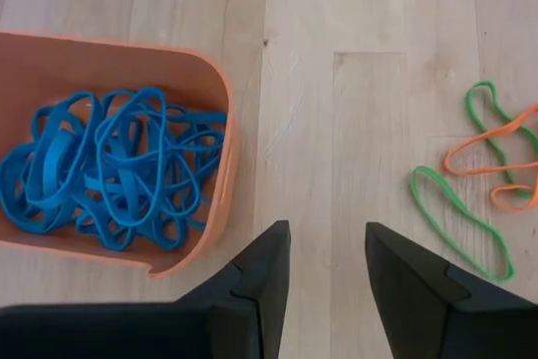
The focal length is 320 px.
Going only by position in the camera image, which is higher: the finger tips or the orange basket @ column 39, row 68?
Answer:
the orange basket @ column 39, row 68
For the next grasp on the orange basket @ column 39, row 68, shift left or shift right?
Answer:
left
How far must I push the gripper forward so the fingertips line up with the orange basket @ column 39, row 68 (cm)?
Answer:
9.2
